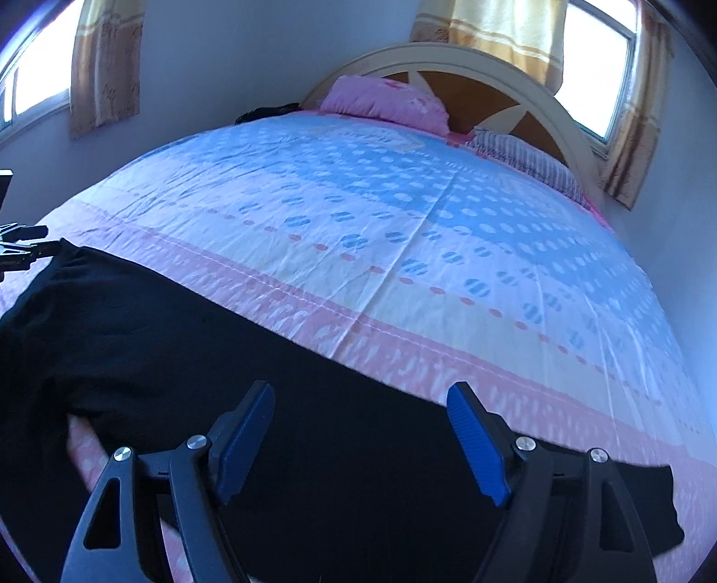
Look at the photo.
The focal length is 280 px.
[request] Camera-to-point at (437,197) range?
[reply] 18.7 inches
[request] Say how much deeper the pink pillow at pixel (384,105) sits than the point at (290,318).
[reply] 30.5 inches
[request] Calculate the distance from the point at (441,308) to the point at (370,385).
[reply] 4.5 inches
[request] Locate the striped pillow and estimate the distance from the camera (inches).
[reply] (525,159), 38.8 inches
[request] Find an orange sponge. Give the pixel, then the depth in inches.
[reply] Orange sponge not found
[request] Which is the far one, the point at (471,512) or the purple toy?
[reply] Purple toy not visible
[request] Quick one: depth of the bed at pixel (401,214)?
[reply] 15.4 inches
